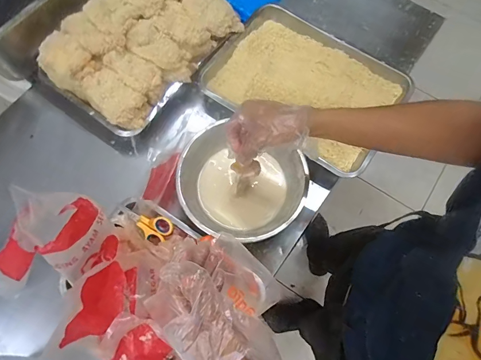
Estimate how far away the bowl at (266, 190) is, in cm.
64.4
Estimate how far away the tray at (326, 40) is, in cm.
72.9
